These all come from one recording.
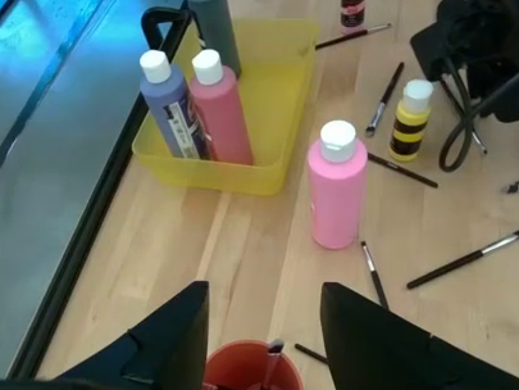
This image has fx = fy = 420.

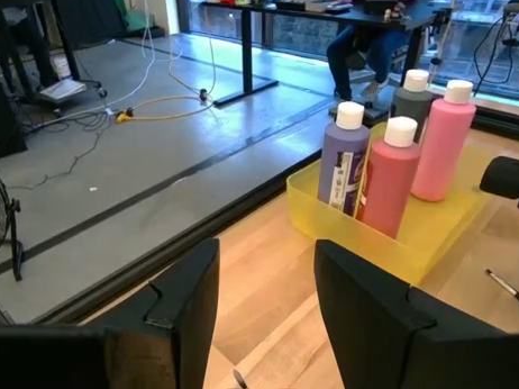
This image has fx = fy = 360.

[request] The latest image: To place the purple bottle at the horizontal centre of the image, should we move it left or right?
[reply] left
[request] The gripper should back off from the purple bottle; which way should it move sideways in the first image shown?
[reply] right
